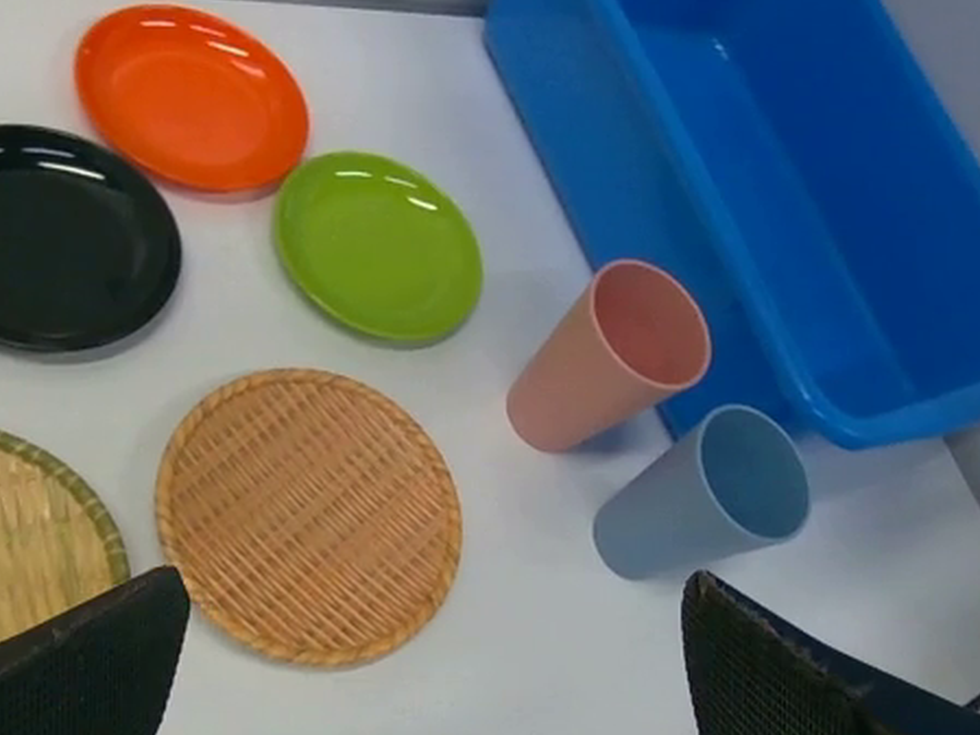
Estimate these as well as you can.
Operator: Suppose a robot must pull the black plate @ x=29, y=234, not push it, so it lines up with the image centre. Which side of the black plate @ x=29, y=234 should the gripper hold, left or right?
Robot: Right.
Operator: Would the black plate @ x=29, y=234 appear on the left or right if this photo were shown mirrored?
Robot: Right.
